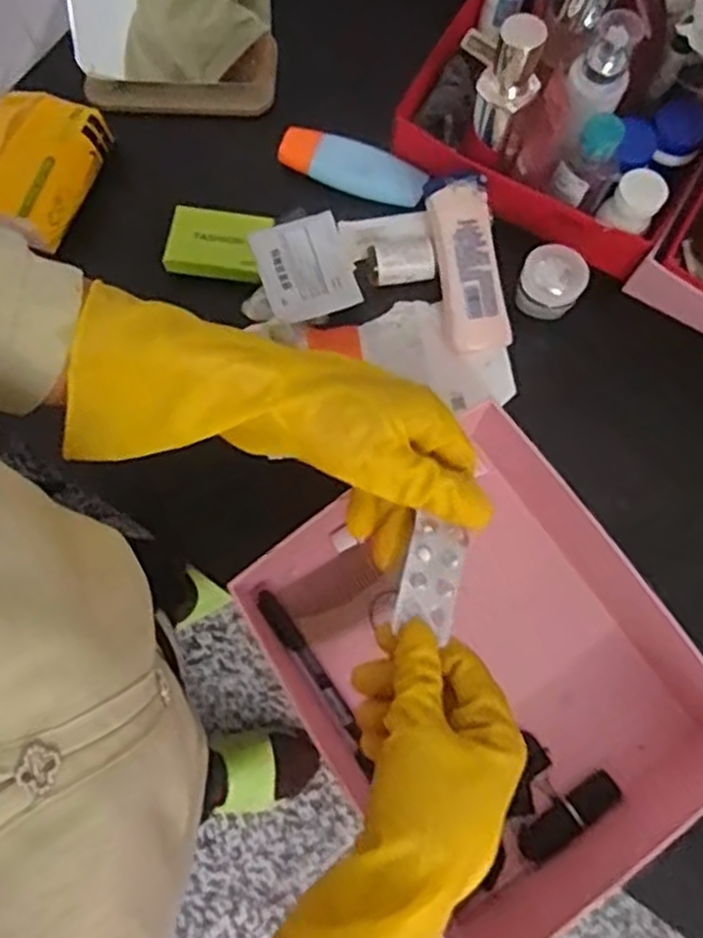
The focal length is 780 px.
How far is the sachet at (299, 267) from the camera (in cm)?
61.8
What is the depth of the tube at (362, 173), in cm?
65.9
